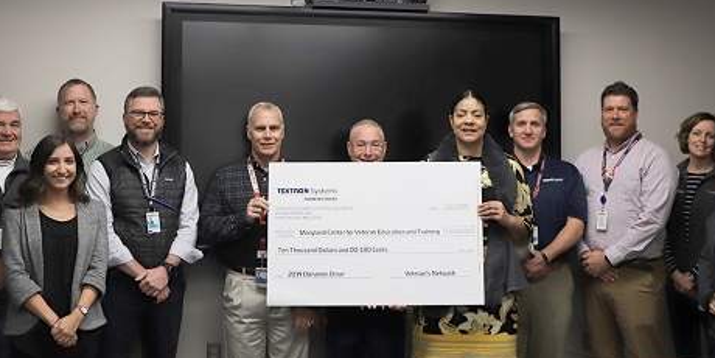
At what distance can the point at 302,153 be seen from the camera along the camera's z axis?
4079 millimetres

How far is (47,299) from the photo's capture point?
309 centimetres

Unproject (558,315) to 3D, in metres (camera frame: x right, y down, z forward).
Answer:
(0.94, 0.63, 3.76)

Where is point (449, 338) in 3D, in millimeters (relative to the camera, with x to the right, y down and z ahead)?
(370, 635, 3219)

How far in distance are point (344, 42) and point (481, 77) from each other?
750 millimetres

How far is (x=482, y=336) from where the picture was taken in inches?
126

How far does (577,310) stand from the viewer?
423 cm

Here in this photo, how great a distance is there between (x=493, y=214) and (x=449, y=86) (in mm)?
1163

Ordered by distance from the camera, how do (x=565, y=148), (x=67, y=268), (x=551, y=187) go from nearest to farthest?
1. (x=67, y=268)
2. (x=551, y=187)
3. (x=565, y=148)

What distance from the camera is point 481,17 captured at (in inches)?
166

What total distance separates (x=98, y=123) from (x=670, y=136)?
10.3 feet

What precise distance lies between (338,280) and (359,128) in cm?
85

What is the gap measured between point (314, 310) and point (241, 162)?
2.52ft

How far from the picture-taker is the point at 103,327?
335 centimetres

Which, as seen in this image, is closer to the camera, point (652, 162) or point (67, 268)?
point (67, 268)

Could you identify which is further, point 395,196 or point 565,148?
point 565,148

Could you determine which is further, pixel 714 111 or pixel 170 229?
pixel 714 111

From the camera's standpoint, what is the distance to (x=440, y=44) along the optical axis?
4187mm

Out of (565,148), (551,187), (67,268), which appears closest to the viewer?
(67,268)

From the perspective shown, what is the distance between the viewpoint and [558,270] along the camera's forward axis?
12.3ft

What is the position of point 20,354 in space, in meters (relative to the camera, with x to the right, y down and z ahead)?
(-1.29, 0.67, 3.10)

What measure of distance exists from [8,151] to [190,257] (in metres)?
0.88

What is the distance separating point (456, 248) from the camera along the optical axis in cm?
323
